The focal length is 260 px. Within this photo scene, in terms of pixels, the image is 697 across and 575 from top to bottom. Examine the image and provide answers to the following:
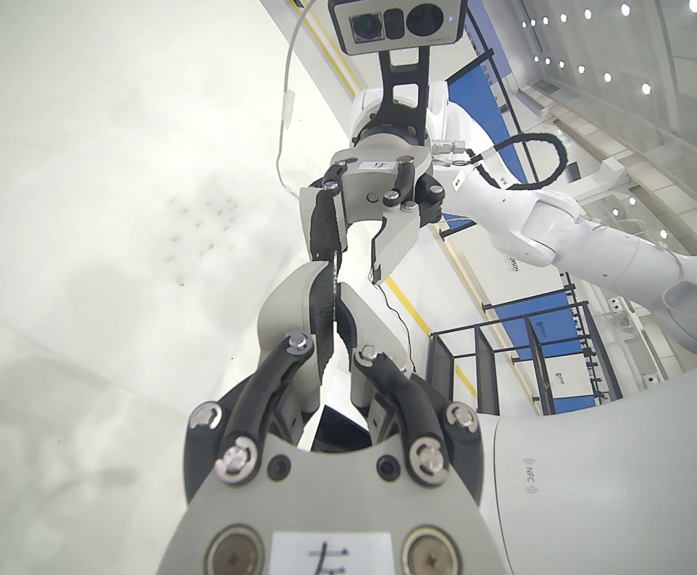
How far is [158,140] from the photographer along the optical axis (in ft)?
0.82

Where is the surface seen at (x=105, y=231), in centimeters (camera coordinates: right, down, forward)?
(-18.6, -4.5, 19.9)

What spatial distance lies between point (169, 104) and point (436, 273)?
3137 millimetres

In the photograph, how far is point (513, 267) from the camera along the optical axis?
3.64 meters

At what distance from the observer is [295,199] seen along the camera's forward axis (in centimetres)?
39.7

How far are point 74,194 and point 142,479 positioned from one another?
22.0cm

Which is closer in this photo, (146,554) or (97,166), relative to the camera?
(146,554)

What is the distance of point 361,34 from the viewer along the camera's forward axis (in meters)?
0.13

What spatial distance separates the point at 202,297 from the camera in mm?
247

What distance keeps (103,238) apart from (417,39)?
0.26 metres

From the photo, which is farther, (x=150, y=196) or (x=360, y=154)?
(x=150, y=196)

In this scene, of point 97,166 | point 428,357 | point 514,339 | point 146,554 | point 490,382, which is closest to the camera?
point 146,554

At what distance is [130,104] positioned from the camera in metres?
0.23

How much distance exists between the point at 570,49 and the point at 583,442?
686.2cm

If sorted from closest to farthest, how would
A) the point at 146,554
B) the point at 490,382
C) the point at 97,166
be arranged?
the point at 146,554 < the point at 97,166 < the point at 490,382

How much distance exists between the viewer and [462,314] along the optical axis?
11.285 ft

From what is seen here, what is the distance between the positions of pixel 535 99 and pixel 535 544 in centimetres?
673.9

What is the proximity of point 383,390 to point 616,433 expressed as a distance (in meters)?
0.40

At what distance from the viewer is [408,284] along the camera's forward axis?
7.837ft

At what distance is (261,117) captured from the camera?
381 mm

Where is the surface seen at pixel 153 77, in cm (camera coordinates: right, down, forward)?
(-19.9, -22.6, 26.0)

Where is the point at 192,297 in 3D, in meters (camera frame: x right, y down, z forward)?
(-0.136, 0.008, 0.240)

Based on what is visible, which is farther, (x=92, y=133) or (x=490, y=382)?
(x=490, y=382)
